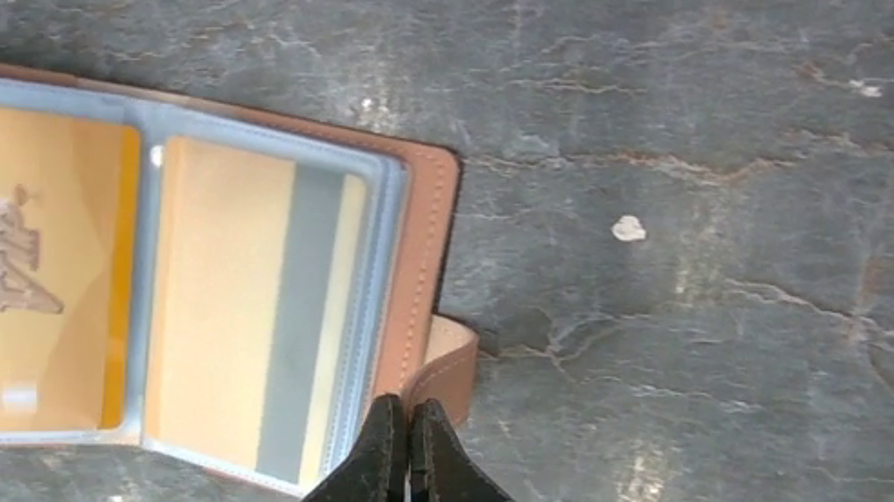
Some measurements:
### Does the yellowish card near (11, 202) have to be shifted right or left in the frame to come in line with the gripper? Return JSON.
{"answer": "right"}

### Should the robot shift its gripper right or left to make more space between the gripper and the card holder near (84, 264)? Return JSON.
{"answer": "right"}

